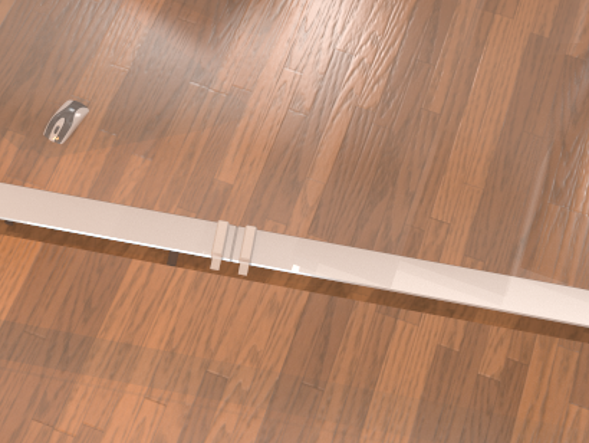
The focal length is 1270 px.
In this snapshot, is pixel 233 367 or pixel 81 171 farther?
pixel 233 367

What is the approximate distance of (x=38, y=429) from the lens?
2.37 metres

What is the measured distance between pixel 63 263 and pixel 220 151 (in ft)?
2.70

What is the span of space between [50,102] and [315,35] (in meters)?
0.41

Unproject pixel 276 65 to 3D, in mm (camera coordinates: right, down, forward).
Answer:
(-27, -233, 1899)

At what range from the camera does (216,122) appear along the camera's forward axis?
6.04ft

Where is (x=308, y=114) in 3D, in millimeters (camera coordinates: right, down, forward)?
(20, -157, 1861)

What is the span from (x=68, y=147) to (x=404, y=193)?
1.58 ft

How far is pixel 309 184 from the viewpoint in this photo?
1.80 m

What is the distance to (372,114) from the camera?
187 centimetres

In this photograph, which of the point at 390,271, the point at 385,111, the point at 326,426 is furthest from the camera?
the point at 326,426

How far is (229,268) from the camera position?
176cm

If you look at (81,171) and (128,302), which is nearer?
(81,171)

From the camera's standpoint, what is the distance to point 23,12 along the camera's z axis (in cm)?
190

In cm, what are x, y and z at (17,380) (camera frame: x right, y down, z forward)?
(-52, 30, 241)

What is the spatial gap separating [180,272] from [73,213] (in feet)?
2.68

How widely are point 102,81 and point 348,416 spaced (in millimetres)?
900

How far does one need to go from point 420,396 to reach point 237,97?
0.86 m

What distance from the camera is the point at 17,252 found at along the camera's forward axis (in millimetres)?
2540

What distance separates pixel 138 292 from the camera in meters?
2.52

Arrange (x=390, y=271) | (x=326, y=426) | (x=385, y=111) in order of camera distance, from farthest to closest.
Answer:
(x=326, y=426), (x=385, y=111), (x=390, y=271)

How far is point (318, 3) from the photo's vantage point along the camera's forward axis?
1962 millimetres

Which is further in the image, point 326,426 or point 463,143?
point 326,426
